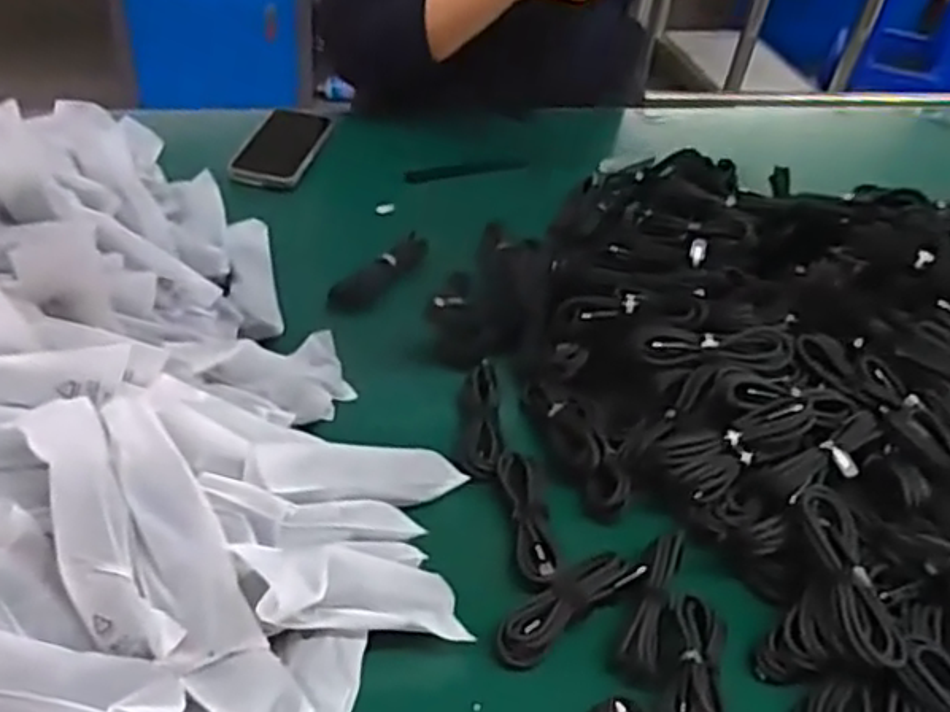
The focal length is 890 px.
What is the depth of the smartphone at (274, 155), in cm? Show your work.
Edges: (304, 110), (254, 187)
True span parallel to the image plane ≈ 9.9 cm
Span in pixels = √((304 - 254)² + (187 - 110)²) = 92 px
Distance = focal length · true span / span in pixels = 890 · 9.9 / 92 = 95.8 cm
